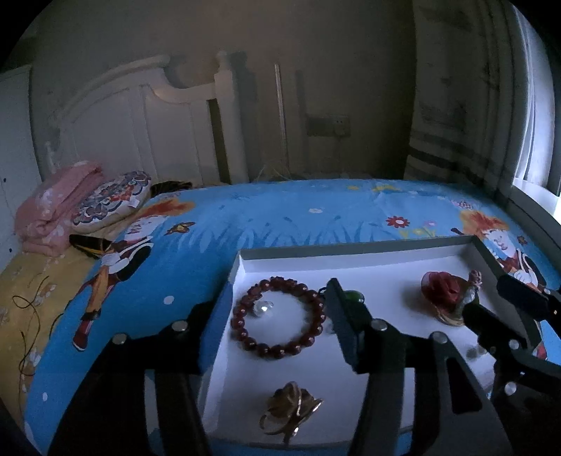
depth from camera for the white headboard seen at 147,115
The white headboard seen at 147,115 sits about 74.1 cm away.
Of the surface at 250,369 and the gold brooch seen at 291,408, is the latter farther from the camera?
no
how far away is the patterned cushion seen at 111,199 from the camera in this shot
Somewhere near 54.8 cm.
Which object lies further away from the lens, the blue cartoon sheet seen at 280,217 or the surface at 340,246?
The blue cartoon sheet seen at 280,217 is the farther one.
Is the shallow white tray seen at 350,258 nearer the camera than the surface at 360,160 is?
yes
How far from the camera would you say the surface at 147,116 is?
Estimated at 74.7 cm.
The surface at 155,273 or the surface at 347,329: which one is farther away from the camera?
I think the surface at 155,273.
